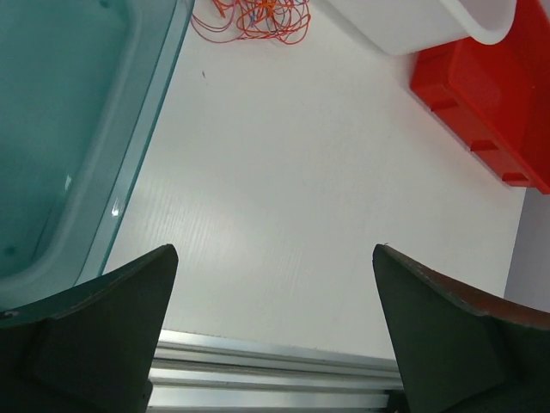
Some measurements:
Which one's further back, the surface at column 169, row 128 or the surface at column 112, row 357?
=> The surface at column 169, row 128
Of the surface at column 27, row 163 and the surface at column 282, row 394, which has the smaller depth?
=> The surface at column 27, row 163
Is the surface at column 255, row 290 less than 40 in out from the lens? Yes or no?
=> Yes
